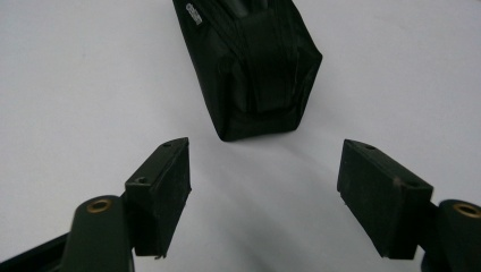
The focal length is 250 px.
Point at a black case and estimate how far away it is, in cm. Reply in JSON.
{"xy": [255, 57], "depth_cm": 11.5}
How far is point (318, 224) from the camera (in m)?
0.134
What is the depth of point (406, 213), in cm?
6.4
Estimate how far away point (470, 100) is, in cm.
18.0
